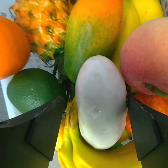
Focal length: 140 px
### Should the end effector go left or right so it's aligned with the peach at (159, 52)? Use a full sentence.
In this image, the peach at (159, 52) sits on the gripper's right.

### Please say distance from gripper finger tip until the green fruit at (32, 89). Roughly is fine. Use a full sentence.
Measured from the fingertips, the green fruit at (32, 89) is 3 inches away.

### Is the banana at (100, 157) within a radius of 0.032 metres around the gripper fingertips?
nope

